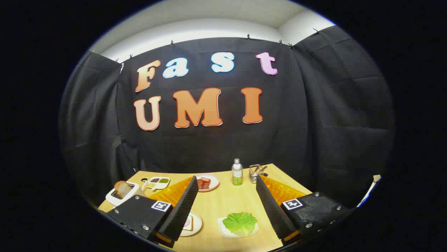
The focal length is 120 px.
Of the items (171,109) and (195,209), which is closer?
(195,209)

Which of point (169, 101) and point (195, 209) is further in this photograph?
point (169, 101)

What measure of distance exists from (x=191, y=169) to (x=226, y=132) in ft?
1.48

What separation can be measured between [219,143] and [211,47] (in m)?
0.94

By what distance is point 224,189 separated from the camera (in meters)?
0.56

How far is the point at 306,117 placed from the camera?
78.3 cm

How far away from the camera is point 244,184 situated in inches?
23.51

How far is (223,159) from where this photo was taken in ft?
2.84

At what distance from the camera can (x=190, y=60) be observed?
0.79m

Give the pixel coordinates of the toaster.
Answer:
(119,197)

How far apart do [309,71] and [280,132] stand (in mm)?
687

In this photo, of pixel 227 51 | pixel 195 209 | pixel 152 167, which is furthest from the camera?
pixel 152 167

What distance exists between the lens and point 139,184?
1.719 feet

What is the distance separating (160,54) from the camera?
77.9 centimetres

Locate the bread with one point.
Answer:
(188,224)

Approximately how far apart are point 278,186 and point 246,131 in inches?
29.89

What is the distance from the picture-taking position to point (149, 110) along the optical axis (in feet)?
2.70

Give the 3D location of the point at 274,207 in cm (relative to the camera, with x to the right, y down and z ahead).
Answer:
(4.1, 7.6, 6.4)

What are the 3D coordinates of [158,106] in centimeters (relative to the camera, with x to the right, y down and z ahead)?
(-51.5, -17.6, 82.0)
